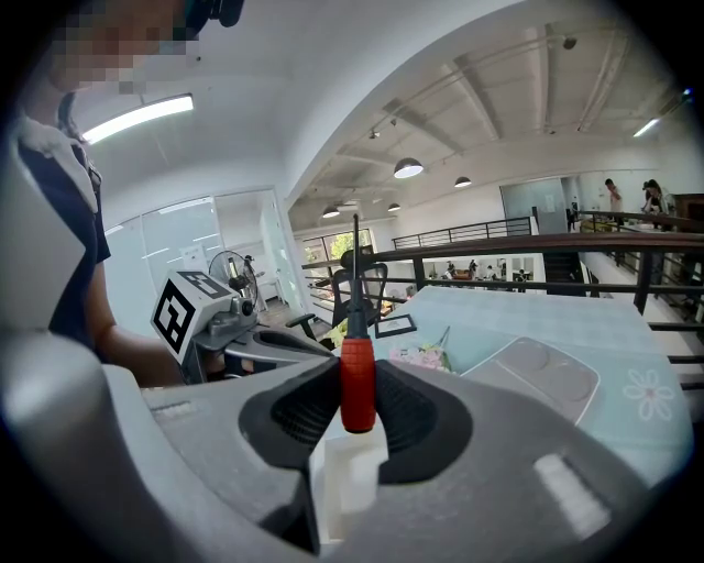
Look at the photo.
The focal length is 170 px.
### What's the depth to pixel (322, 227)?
5.34 meters

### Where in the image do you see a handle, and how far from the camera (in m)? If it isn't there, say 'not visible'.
(358, 387), 0.10 meters

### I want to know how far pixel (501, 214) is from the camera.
4.26 meters

